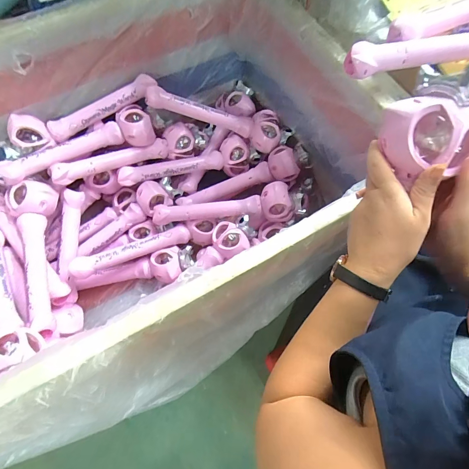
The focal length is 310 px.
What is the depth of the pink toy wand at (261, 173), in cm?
80.0
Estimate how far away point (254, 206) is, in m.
0.704
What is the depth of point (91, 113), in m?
0.669
